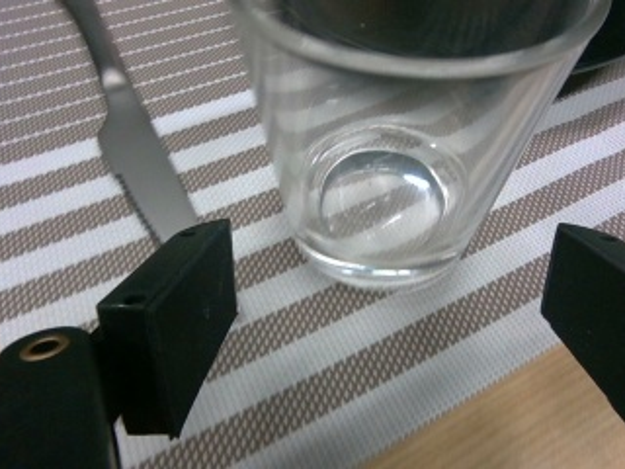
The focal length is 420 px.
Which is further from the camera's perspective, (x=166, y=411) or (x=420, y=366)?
(x=420, y=366)

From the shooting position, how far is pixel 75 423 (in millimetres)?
52

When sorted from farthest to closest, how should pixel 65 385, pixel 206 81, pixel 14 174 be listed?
pixel 206 81 → pixel 14 174 → pixel 65 385

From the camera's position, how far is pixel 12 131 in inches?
7.11

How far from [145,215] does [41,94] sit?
8.9 centimetres

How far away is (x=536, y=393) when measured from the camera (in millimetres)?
114

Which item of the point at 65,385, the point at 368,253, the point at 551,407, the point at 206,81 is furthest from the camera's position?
the point at 206,81

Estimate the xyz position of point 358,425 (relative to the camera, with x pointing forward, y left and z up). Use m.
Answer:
(0.113, -0.013, -0.052)

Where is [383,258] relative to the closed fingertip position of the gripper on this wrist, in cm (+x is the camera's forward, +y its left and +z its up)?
(2.6, -0.3, -0.1)

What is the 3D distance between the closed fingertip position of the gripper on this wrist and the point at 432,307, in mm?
30

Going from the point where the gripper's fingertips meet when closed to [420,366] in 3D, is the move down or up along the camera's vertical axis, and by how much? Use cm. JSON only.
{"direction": "down", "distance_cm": 3.2}

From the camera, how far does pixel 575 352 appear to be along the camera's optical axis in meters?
0.09

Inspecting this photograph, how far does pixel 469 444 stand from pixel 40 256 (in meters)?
0.15

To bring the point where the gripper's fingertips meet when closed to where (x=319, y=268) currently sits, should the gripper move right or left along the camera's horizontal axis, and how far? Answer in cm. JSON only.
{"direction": "left", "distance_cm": 1.8}

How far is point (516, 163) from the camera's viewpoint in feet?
0.52

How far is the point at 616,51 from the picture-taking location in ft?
0.51

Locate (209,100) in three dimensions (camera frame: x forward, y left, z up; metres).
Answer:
(0.185, 0.043, 0.057)

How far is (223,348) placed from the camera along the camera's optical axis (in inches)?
5.00

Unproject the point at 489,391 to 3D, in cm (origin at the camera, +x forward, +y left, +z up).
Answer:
(11.5, -5.0, -4.5)

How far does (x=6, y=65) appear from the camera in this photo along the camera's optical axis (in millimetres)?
204

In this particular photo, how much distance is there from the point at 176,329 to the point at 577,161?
0.16 meters

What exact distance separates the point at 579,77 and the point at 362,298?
0.15 metres

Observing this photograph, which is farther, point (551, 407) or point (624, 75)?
point (624, 75)

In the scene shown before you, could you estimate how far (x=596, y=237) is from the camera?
0.275ft

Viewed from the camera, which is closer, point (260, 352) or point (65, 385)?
point (65, 385)

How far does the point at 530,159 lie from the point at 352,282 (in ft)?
0.29

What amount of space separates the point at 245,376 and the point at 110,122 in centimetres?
11.9
